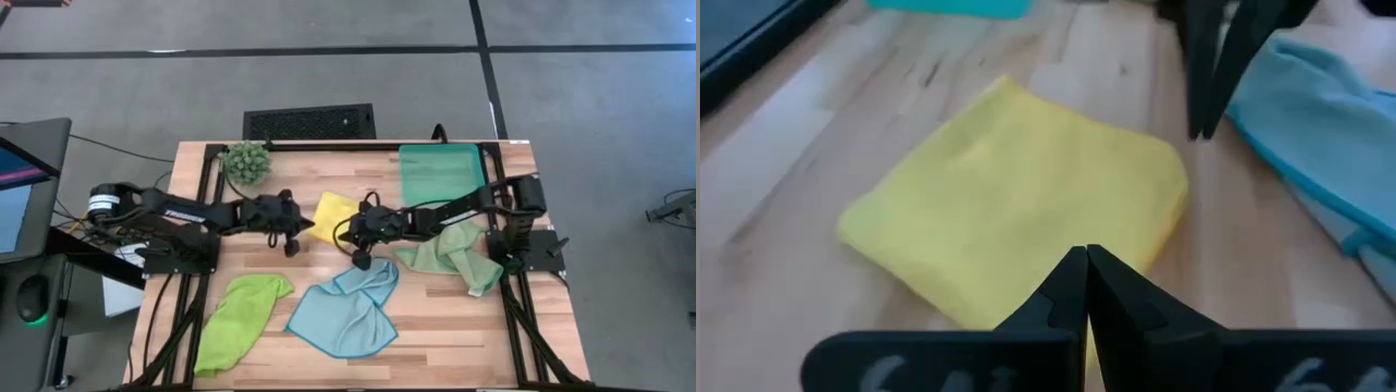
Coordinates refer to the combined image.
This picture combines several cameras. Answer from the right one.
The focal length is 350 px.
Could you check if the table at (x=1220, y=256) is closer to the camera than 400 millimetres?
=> Yes
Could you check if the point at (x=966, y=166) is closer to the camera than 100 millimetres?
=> No
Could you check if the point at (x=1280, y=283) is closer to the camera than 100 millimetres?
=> No
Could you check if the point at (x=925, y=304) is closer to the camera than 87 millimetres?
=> No
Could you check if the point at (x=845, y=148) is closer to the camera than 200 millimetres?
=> No
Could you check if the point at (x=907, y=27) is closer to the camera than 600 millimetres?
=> Yes
